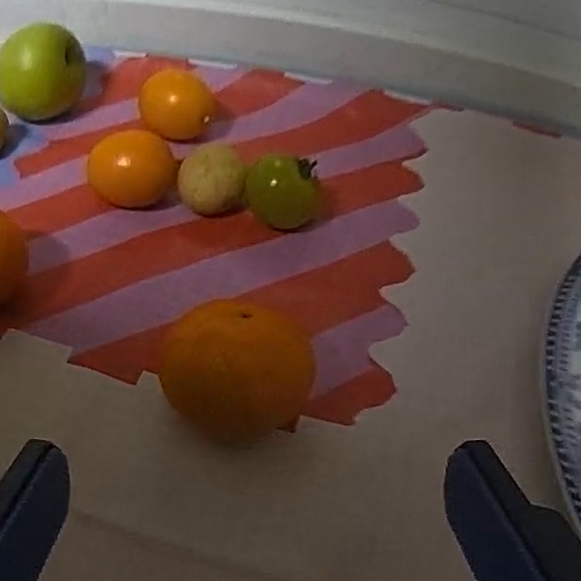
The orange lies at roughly 5.9in from the camera.
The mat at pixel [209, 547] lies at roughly 5.7in from the camera.
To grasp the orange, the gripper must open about 1.6in.
